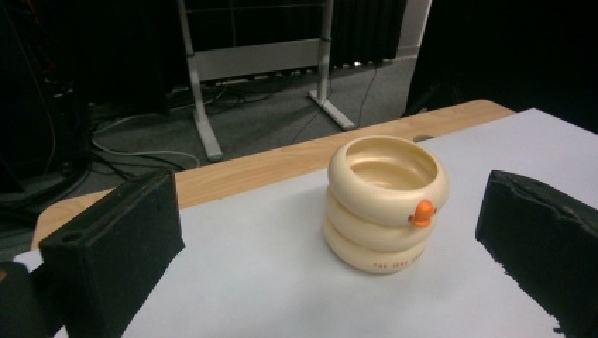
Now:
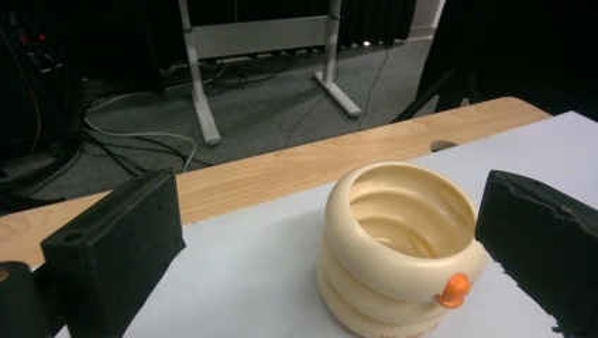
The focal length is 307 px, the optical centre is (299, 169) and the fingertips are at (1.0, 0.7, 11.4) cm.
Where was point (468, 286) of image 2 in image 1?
[433, 210]
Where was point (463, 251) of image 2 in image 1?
[427, 186]
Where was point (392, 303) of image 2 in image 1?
[381, 230]
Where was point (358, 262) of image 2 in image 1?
[355, 199]
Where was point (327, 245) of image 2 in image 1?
[331, 194]
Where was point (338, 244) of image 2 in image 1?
[339, 190]
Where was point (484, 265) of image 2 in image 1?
[445, 198]
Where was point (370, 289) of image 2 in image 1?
[365, 221]
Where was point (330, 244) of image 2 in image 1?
[333, 192]
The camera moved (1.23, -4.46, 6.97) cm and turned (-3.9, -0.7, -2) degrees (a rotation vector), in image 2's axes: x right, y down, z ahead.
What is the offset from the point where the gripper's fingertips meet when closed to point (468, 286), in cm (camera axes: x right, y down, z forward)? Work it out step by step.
In image 1: (433, 210)
Lens distortion: small
Without the rotation = (433, 210) rotated by (3.9, 0.7, 2) degrees = (435, 194)
Shift in y = 194 - 286 = -92 px
Pixels from centre = 194 - 169 = 25 px
Depth = (focal length × move down - pixels from centre × move ahead) / shift = (307 × (-4.46) - 25 × 6.97) / (-92) = (-1369.22 - 174.25) / (-92) = -1543.47 / (-92) = 16.8 cm
Right of the camera = (x - centre x) × depth / focal length = (468 - 299) × 16.8 / 307 = 9.2 cm
Down from the camera = (y - centre y) × depth / focal length = (286 - 169) × 16.8 / 307 = 6.4 cm
Offset = (right, down, depth) - fingertips = (9.2, 6.4, 16.8) - (1.0, 0.7, 11.4) = (8.2, 5.7, 5.4) cm
Between the fingers? no
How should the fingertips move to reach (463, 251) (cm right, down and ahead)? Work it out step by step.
In image 1: (427, 186)
Lens distortion: small
Without the rotation = (427, 186) rotated by (3.9, 0.7, 2) degrees = (431, 170)
Shift in y = 170 - 251 = -81 px
Pixels from centre = 170 - 169 = 1 px
Depth = (focal length × move down - pixels from centre × move ahead) / shift = (307 × (-4.46) - 1 × 6.97) / (-81) = (-1369.22 - 6.97) / (-81) = -1376.19 / (-81) = 17.0 cm
Right of the camera = (x - centre x) × depth / focal length = (463 - 299) × 17.0 / 307 = 9.1 cm
Down from the camera = (y - centre y) × depth / focal length = (251 - 169) × 17.0 / 307 = 4.5 cm
Offset = (right, down, depth) - fingertips = (9.1, 4.5, 17.0) - (1.0, 0.7, 11.4) = (8.1, 3.8, 5.6) cm
Between the fingers? no
